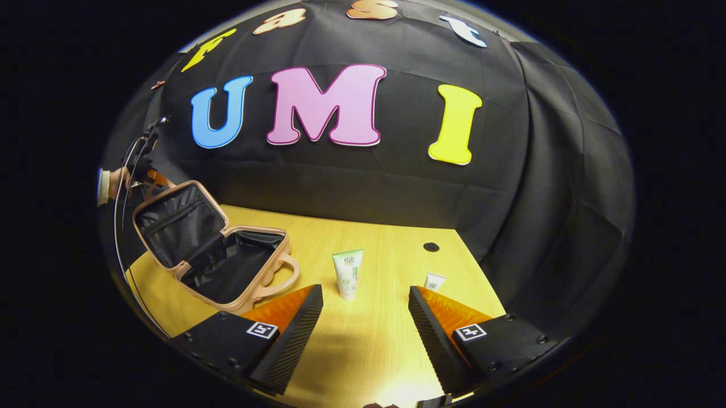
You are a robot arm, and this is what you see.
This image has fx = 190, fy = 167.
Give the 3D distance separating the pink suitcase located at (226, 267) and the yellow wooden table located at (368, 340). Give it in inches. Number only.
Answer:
16.1
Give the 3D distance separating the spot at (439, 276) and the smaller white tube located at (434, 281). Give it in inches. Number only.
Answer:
0.6
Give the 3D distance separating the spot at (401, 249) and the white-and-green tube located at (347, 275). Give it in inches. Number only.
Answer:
10.5
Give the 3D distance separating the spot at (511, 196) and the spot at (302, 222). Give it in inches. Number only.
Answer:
33.5
